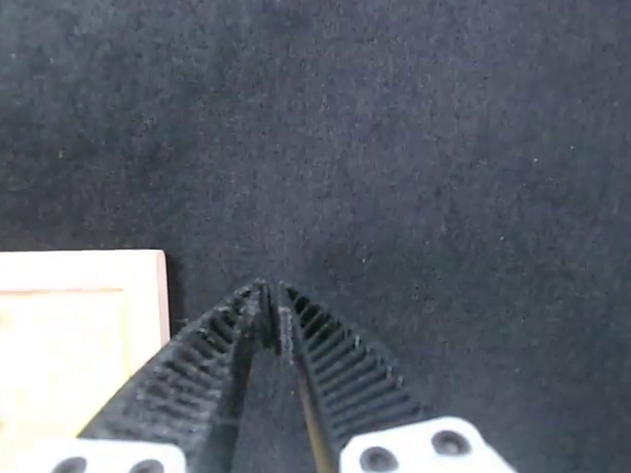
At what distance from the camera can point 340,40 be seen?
13.9 centimetres

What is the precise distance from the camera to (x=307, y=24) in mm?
138

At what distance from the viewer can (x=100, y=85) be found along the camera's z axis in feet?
0.456

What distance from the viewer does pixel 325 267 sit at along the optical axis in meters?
0.145

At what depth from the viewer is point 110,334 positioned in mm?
143

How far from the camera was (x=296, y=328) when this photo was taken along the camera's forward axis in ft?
0.363

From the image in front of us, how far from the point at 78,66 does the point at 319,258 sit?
0.092 metres

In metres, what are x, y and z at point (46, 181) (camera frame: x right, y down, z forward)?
(-0.082, -0.017, 0.141)

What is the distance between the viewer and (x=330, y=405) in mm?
88

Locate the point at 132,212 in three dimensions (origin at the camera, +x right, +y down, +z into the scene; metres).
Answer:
(-0.056, -0.007, 0.143)

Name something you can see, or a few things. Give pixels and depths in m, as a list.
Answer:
- black cloth [395,116]: 0.141 m

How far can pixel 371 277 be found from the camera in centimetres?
14.5

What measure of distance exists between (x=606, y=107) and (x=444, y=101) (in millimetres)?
49

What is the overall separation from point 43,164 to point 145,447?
0.103 meters

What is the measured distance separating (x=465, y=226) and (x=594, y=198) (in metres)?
0.040
